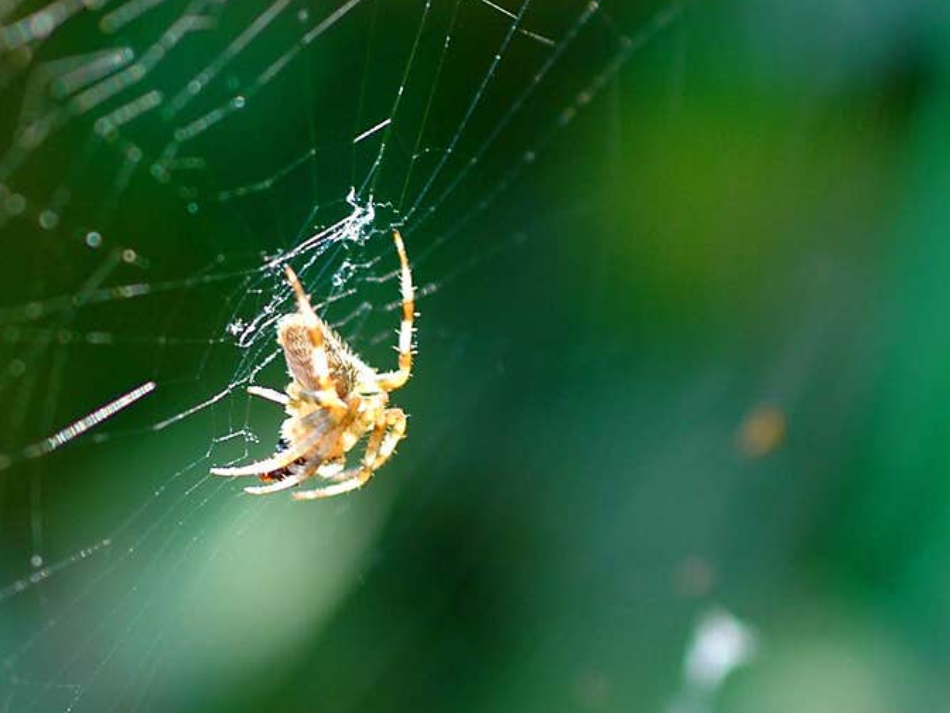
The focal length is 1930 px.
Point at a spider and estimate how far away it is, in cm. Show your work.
Pixel: (331, 401)
Opposite edges: (298, 500), (395, 229)
Span in the image = sqrt((395 - 298)^2 + (500 - 229)^2) = 288 px
Real span: about 2.0 cm
Depth = focal length * real span / span in the image = 1930 * 2.0 / 288 = 13.4 cm
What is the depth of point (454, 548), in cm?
14.2
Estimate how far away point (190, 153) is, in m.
0.121
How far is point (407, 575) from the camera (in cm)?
14.1
